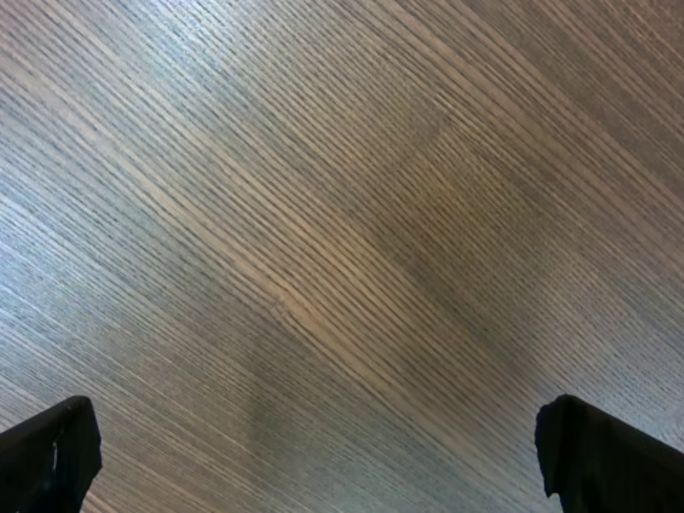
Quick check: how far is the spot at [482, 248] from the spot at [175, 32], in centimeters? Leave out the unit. 13.8
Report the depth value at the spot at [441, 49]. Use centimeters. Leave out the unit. 16.4
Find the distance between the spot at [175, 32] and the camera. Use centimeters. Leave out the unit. 15.9
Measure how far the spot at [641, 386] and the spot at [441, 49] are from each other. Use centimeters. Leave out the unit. 16.3
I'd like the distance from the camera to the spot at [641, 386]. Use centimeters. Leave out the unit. 20.0
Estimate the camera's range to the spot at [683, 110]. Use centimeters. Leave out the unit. 17.2
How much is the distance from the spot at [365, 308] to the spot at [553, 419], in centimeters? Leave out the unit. 9.8
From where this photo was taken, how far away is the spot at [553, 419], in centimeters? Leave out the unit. 9.6
